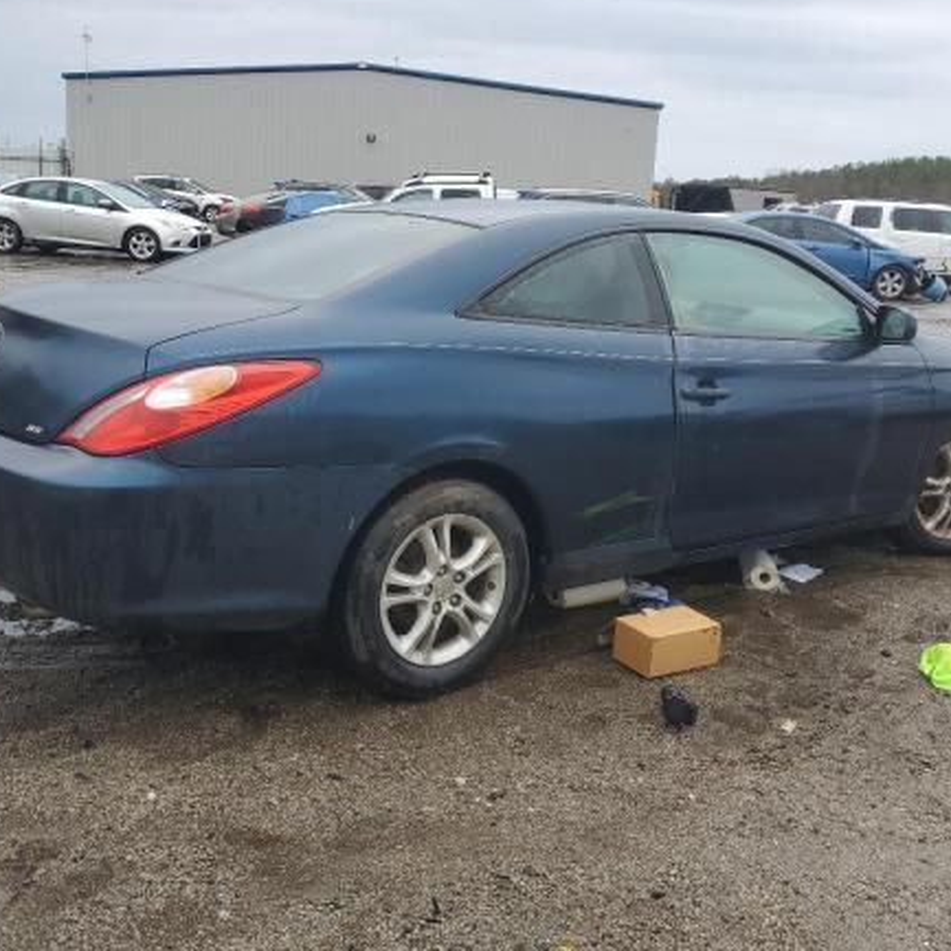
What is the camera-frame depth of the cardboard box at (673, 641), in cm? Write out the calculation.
Opposite edges: (611, 650), (721, 632)
Actual size across the view: about 37.1 cm
Apparent size = sqrt((721 - 611)^2 + (650 - 632)^2) = 111 px
Focal length: about 1200 px
Distance = focal length * actual size / apparent size = 1200 * 37.1 / 111 = 401.1 cm
